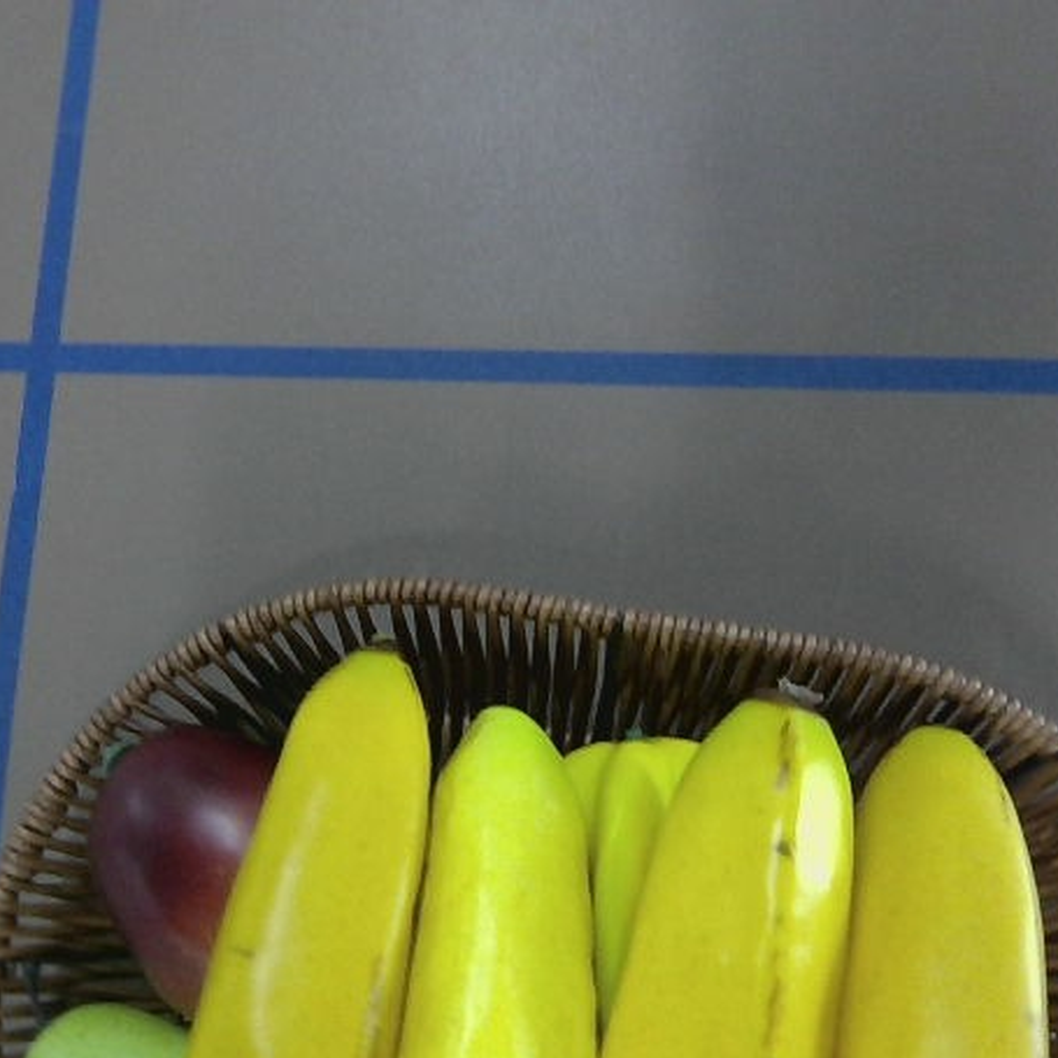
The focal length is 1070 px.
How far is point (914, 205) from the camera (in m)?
0.297
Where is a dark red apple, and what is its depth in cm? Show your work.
Pixel: (177, 803)
Edges: (131, 950), (204, 726)
Apparent size = √((204 - 131)² + (950 - 726)²) = 236 px
Real size ≈ 5.2 cm
Distance = focal length · real size / apparent size = 1070 · 5.2 / 236 = 23.6 cm
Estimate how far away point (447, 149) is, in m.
0.318
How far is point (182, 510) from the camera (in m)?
0.320
